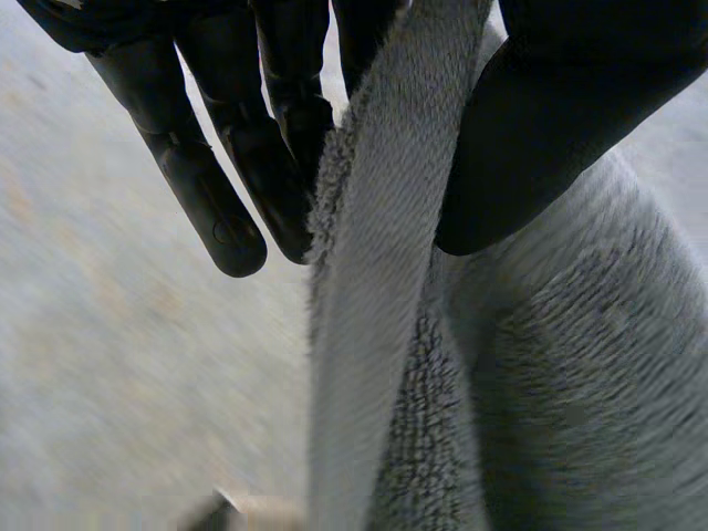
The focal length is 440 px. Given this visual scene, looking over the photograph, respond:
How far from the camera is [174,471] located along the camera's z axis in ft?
1.614

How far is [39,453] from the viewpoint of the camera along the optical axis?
469mm

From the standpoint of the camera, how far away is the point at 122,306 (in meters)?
0.521

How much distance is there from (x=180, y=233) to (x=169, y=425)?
23.3 centimetres

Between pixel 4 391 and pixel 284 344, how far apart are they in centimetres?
30.9

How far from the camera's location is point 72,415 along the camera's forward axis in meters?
0.483

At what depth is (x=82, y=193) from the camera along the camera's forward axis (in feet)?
1.778

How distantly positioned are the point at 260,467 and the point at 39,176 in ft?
1.477

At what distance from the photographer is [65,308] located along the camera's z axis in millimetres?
508

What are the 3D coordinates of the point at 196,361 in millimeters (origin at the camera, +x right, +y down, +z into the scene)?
(-192, 111, 524)

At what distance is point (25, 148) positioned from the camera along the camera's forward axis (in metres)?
0.540

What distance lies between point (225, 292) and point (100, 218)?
0.181 m

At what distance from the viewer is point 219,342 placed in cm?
53.5

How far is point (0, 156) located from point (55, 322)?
22.3 centimetres

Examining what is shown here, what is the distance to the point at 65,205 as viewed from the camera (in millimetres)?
535

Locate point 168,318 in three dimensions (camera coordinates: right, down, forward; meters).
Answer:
(-0.228, 0.060, 0.529)

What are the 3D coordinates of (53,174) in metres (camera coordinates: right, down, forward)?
(-0.378, -0.119, 0.540)

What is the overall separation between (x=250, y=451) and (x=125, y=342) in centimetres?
19.8
